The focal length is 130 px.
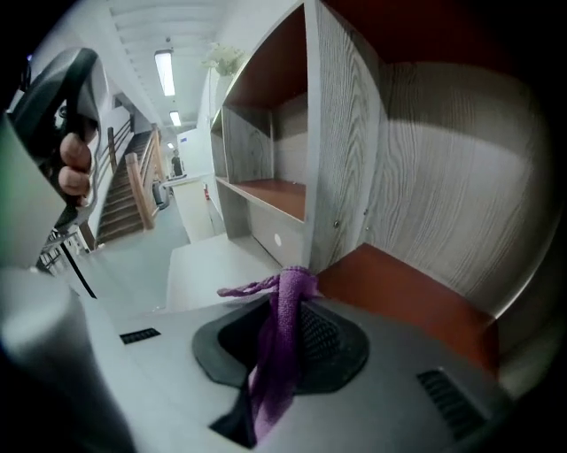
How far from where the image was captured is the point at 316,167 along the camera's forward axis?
0.279 ft

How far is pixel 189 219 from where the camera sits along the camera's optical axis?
111.5cm

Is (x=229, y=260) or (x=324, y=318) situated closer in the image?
(x=324, y=318)

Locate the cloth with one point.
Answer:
(278, 354)

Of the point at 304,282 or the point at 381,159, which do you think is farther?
the point at 381,159

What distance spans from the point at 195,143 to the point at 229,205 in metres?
3.460

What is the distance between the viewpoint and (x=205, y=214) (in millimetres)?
1199

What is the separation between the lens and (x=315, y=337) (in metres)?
0.071

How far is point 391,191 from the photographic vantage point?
0.150 metres

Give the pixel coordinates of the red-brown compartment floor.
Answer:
[407,282]

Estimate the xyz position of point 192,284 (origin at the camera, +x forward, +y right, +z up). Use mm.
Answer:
(439, -356, -225)

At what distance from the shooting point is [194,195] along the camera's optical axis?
41.89 inches

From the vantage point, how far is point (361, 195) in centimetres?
13.6

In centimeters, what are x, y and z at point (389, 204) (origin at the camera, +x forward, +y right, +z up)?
(15.8, 14.7, 3.1)

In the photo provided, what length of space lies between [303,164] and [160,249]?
1890 mm

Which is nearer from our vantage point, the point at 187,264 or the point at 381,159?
the point at 381,159

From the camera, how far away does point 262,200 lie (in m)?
0.180

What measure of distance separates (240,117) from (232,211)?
1.518 feet

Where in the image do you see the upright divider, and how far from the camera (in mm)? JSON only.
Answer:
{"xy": [341, 150], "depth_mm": 91}

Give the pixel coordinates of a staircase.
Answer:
[133, 195]

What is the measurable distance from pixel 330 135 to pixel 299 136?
0.227 metres
